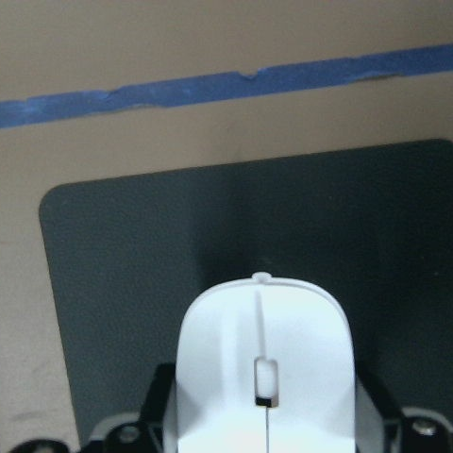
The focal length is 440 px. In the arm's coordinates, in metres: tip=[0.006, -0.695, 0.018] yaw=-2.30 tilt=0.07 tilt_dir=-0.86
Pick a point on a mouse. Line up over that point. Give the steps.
Mouse: at (261, 368)
Where the gripper would land: (261, 384)
Error right in the picture ≈ -0.001 m
Error up in the picture ≈ 0.015 m
Picture right, in the arm's axes = (cos(yaw), sin(yaw)) = (cos(-2.30), sin(-2.30)) = (-0.666, -0.746)
Picture up, in the arm's axes = (-sin(yaw), cos(yaw)) = (0.746, -0.666)
Move = error right × picture right + error up × picture up = -0.001 × (-0.666, -0.746) + 0.015 × (0.746, -0.666) = (0.012, -0.009) m
Target = tip + move = (0.006, -0.695) + (0.012, -0.009) = (0.018, -0.704) m
Distance to move = √(0.012² + (-0.009)²) = 0.015 m
Lined up to begin with (within 0.02 m)? 0.015 < 0.02, so yes
